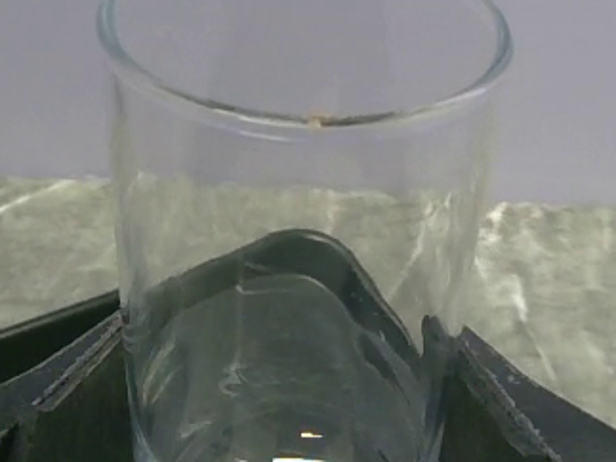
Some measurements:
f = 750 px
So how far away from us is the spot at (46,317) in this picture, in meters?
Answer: 0.357
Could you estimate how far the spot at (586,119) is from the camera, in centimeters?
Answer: 42.3
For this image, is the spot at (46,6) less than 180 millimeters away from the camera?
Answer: No.
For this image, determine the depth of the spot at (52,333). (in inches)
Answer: 14.1
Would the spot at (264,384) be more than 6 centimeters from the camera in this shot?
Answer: Yes.
